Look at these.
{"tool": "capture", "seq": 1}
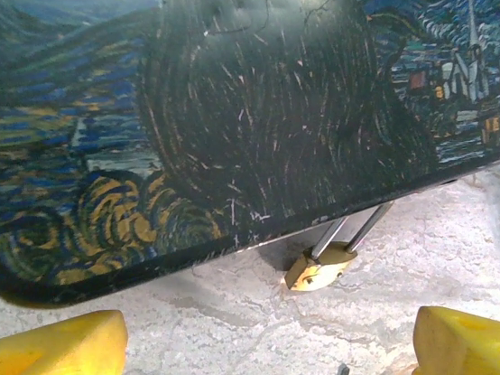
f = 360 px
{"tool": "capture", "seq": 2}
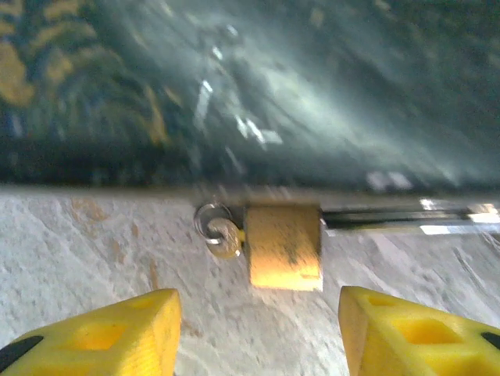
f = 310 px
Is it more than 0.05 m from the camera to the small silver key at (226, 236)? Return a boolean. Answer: true
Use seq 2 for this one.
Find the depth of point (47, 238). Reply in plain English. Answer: Point (47, 238) sits about 0.106 m away.
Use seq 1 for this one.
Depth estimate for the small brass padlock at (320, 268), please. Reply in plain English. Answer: Depth: 0.163 m.
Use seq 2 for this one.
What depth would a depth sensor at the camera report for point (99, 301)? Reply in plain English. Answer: Roughly 0.107 m from the viewpoint.
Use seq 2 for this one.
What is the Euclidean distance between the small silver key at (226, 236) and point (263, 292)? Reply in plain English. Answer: Looks like 0.026 m.
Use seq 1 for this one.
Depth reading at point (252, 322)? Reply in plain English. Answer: It's 0.175 m away.
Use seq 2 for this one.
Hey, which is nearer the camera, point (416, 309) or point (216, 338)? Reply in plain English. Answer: point (416, 309)
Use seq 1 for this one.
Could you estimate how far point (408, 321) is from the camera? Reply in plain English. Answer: 0.228 m from the camera.
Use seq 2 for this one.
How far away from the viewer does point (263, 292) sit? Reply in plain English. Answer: The camera is 0.118 m from point (263, 292).
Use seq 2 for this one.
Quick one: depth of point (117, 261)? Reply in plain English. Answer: About 0.109 m from the camera.
